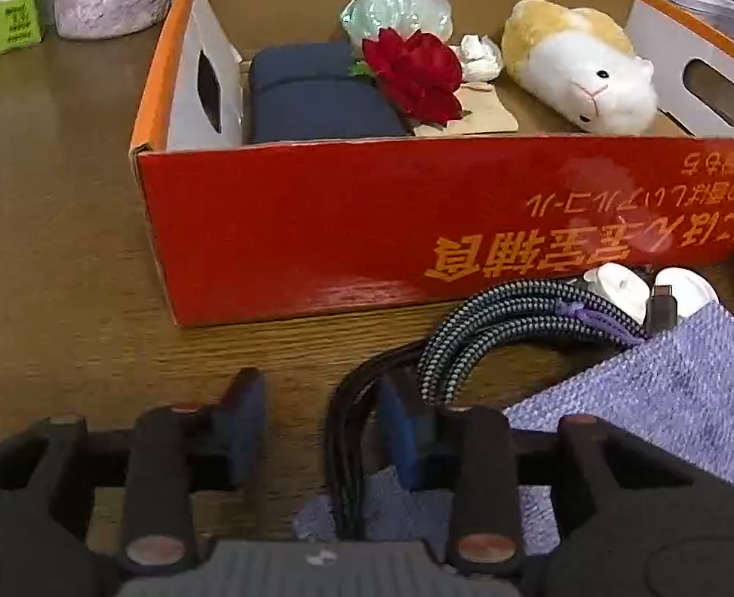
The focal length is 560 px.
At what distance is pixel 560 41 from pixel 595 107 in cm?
5.1

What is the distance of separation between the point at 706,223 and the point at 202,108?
0.693ft

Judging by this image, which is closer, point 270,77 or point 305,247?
point 305,247

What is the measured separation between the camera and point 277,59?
0.285m

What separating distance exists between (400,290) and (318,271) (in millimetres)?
31

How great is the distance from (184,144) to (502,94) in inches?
8.64

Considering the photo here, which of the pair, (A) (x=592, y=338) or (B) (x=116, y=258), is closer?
(A) (x=592, y=338)

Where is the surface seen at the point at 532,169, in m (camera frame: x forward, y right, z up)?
(0.160, 0.050, 0.037)

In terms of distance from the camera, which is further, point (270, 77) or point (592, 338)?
point (270, 77)

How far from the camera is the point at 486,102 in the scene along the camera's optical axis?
305 mm

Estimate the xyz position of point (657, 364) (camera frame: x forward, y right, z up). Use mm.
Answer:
(144, 82, -20)

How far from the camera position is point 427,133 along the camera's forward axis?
278mm

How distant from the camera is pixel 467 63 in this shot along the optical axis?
33.0 cm

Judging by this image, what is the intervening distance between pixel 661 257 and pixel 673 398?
0.088 meters

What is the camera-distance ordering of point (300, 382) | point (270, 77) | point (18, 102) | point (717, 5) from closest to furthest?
1. point (300, 382)
2. point (270, 77)
3. point (18, 102)
4. point (717, 5)

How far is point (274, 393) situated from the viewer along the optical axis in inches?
6.80

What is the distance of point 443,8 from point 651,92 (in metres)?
0.128

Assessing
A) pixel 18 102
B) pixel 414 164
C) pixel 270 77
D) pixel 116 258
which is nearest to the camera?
pixel 414 164

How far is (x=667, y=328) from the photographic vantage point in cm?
17.9

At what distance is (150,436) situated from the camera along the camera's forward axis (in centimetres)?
8.8

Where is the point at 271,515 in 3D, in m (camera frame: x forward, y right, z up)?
(0.144, -0.025, -0.059)

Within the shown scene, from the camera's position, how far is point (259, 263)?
17.0cm

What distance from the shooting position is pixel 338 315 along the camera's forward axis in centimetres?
19.7
